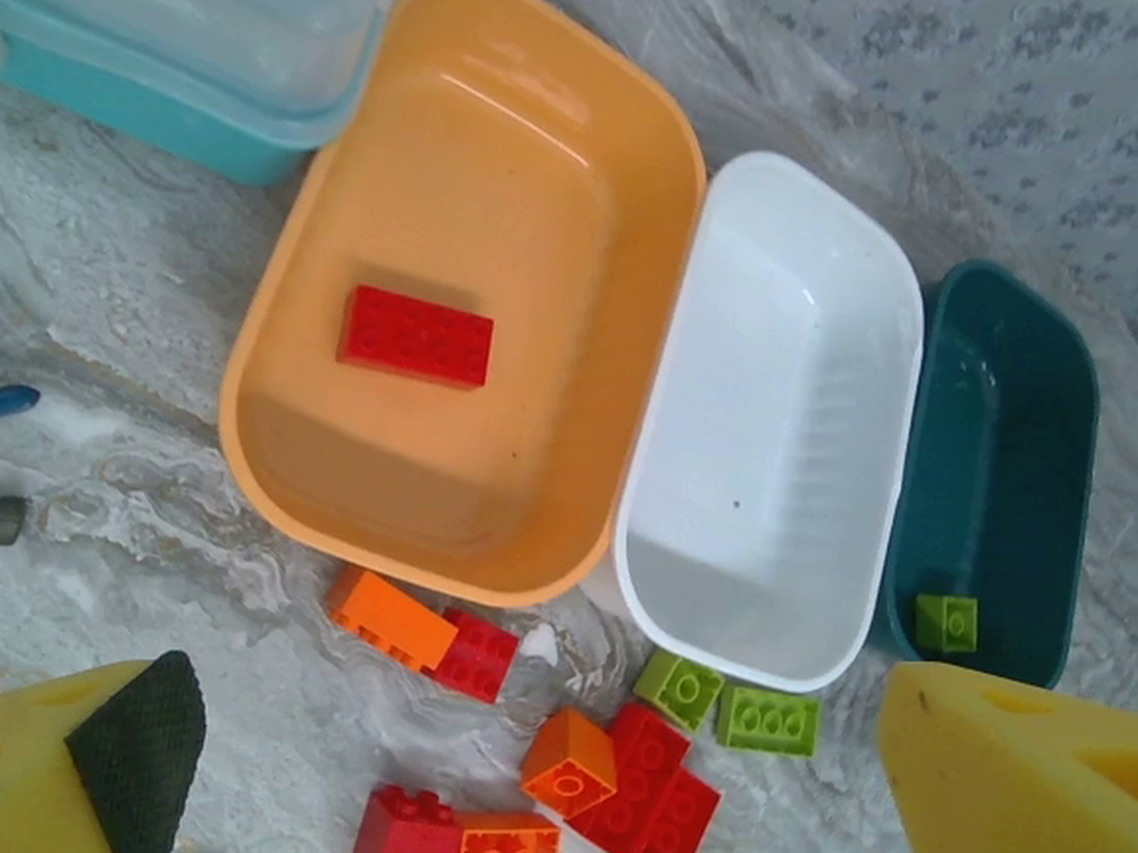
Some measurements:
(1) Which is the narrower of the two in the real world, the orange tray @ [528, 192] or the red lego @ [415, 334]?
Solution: red lego
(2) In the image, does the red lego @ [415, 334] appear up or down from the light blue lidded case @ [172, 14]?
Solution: down
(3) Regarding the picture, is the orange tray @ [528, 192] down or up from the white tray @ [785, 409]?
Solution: up
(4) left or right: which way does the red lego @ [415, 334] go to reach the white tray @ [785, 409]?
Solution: right
